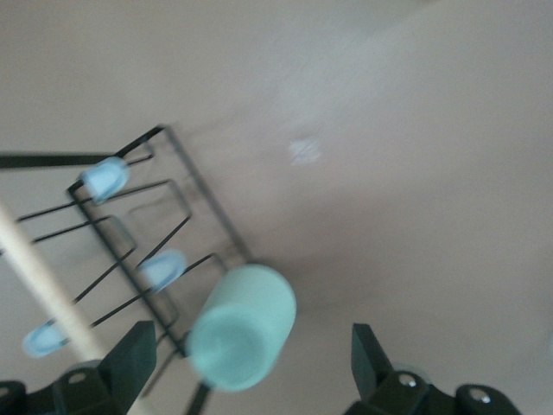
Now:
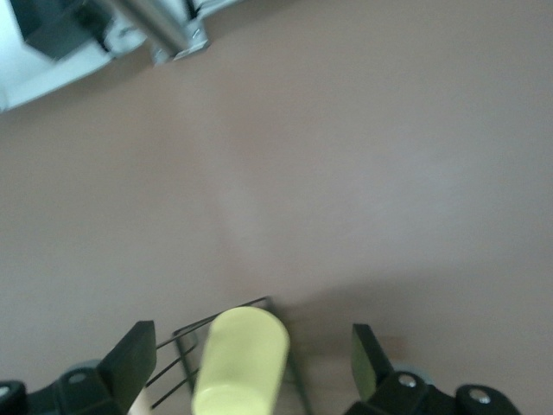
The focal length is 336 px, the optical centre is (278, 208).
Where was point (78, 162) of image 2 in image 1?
out of view
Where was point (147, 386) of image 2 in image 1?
[57, 259]
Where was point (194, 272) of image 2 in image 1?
[75, 120]
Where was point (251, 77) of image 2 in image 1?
out of view
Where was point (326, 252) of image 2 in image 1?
[219, 61]
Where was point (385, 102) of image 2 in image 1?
out of view
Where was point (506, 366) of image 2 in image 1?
[414, 138]
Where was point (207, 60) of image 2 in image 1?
out of view
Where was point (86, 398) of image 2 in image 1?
on the gripper
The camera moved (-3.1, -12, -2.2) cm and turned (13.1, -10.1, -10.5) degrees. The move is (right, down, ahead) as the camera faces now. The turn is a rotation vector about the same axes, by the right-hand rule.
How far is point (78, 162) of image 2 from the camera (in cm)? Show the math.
Match in image 1: out of view, so can't triangulate
Depth ≈ 48.2 cm
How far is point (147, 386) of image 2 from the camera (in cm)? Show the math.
Match in image 1: (57, 259)
Lens distortion: small
Without the rotation = (57, 259) rotated by (-13.1, 10.1, 10.5) degrees = (114, 297)
Shift in y = 297 − 386 = -89 px
Pixels from centre = 297 − 208 = 89 px
Depth = (focal length × move down − pixels from centre × move ahead) ÷ shift = (336 × (-12) − 89 × (-2.2)) ÷ (-89) = (-4032 − (-195.8)) ÷ (-89) = -3836.2 ÷ (-89) = 43.1 cm
